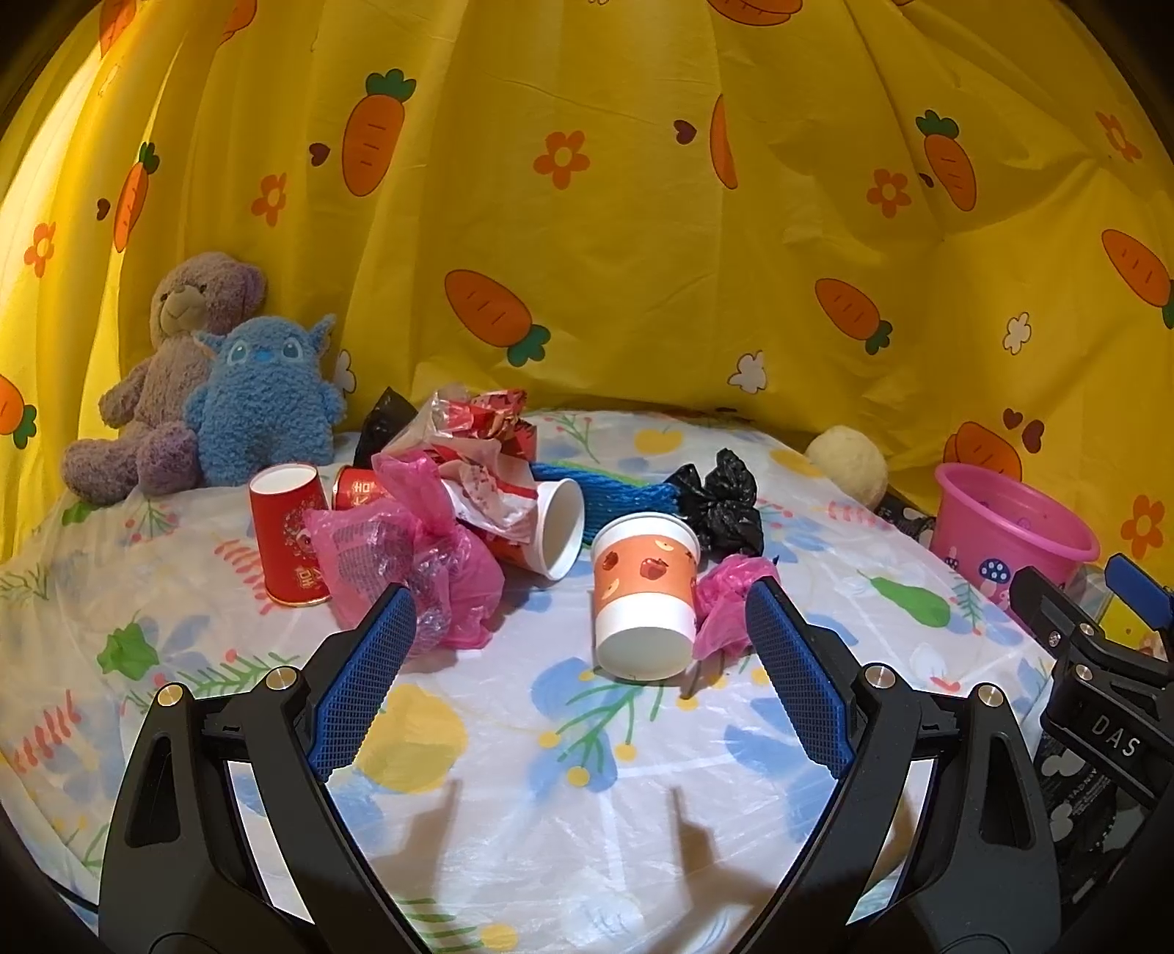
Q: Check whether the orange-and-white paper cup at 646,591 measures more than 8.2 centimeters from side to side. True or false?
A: False.
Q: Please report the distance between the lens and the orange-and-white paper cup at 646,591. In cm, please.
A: Estimated at 22.4 centimeters.
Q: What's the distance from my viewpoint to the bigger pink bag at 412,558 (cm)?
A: It's roughly 22.6 centimeters from the lens.
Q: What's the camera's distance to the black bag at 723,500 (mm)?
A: Around 347 millimeters.
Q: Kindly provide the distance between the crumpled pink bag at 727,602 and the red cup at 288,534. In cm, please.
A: My estimate is 26.6 centimeters.
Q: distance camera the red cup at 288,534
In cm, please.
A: 24.0 centimeters, roughly.
